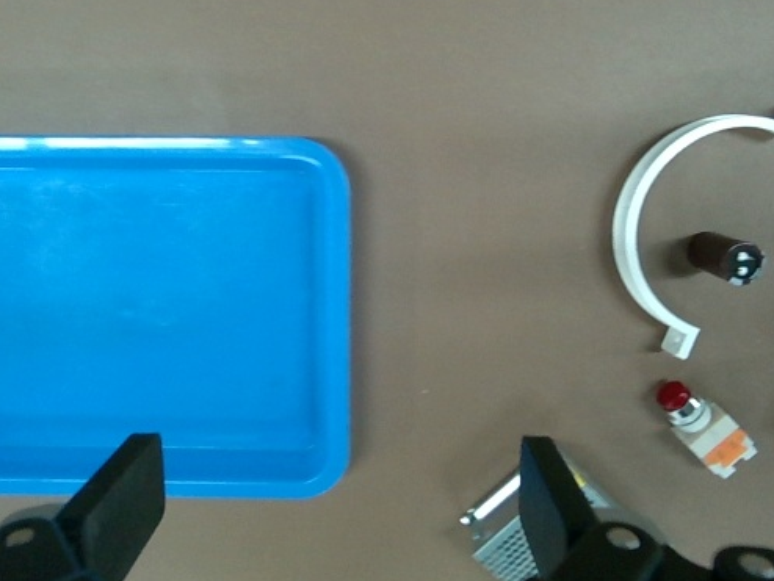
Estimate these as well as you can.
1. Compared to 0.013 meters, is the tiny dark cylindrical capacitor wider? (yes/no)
yes
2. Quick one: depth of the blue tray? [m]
0.450
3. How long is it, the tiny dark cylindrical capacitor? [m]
0.051
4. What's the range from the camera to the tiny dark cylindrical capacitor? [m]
0.402
